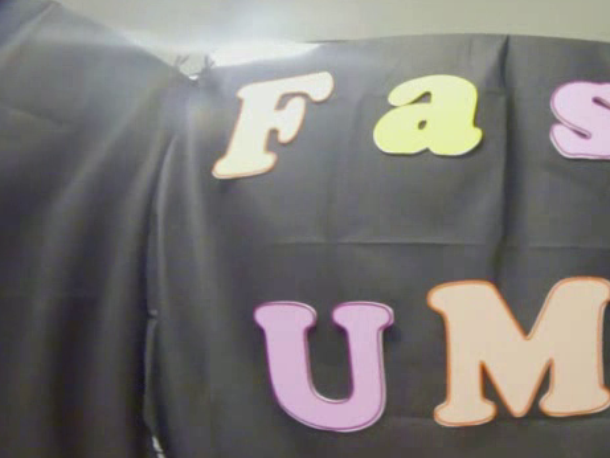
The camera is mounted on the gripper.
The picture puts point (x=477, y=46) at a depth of 1024mm.
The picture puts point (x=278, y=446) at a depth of 918mm.
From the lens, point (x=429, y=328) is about 829mm away.
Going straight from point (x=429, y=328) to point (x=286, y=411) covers 403mm.
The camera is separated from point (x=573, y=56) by 923mm.
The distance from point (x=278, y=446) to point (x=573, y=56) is 1339mm.
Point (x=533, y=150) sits 863mm from the camera.
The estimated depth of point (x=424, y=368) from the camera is 810mm.
